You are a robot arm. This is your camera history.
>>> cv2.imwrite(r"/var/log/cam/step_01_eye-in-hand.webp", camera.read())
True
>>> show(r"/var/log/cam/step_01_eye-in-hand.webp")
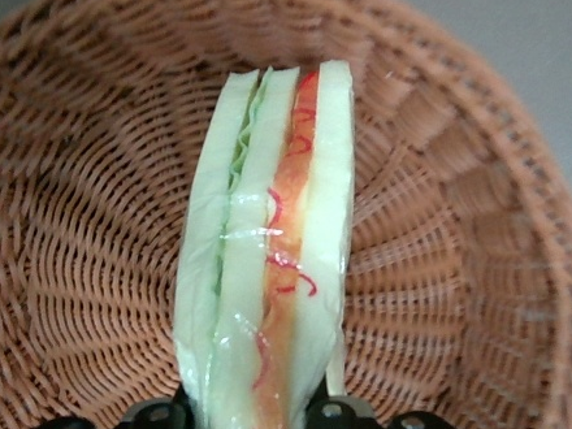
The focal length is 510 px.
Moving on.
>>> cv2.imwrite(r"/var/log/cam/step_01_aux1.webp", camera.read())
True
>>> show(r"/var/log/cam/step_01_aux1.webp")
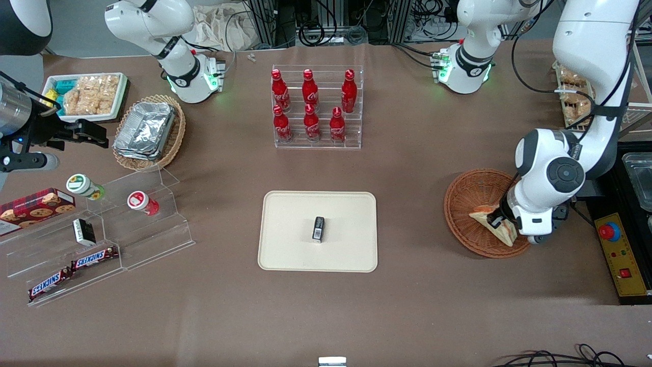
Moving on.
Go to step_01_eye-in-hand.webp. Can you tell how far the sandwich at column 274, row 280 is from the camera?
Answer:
about 5.5 inches
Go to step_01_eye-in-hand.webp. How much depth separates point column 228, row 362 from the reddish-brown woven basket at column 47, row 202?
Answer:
about 4.5 inches
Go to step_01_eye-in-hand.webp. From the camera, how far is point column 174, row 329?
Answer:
about 5.7 inches
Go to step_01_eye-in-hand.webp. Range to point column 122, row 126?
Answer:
about 9.1 inches
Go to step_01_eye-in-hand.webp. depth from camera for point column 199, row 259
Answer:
about 5.7 inches
